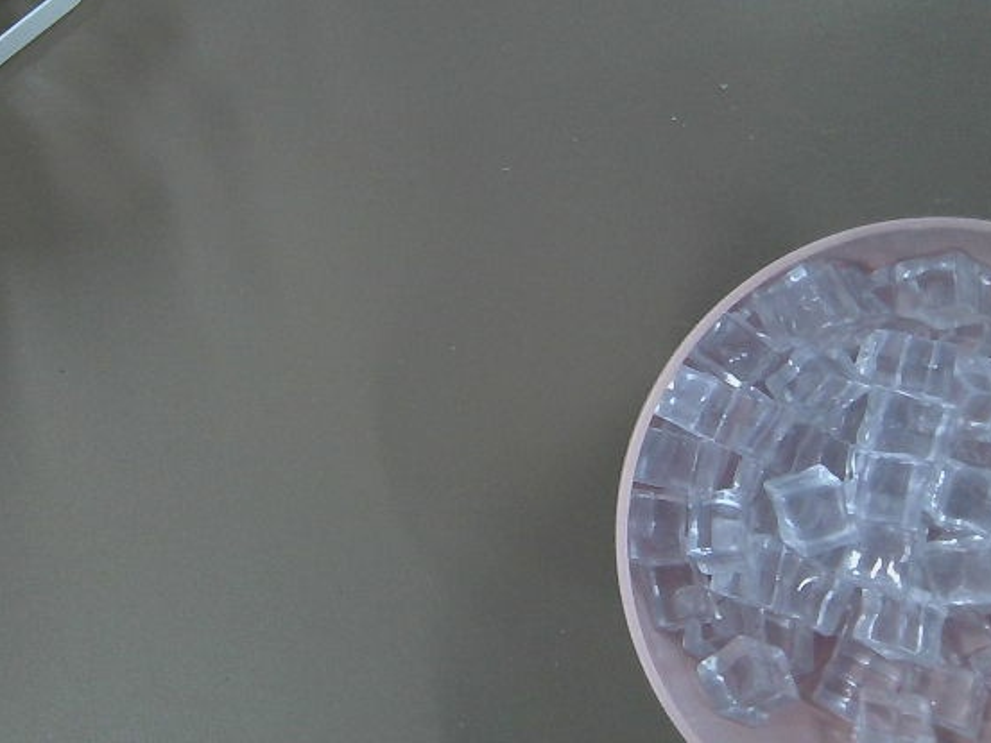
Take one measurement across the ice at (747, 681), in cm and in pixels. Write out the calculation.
Actual size ~ 3.2 cm
Opposite edges: (712, 706), (784, 656)
Apparent size = sqrt((784 - 712)**2 + (706 - 656)**2) = 88 px
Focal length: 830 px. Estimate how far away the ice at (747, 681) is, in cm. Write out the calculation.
Depth = focal length * actual size / apparent size = 830 * 3.2 / 88 = 30.2 cm
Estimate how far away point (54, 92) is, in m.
0.370
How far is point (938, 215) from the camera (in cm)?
35.1
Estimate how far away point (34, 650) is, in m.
0.360
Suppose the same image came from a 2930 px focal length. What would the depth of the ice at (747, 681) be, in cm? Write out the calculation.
Depth = focal length * actual size / apparent size = 2930 * 3.2 / 88 = 106.5 cm
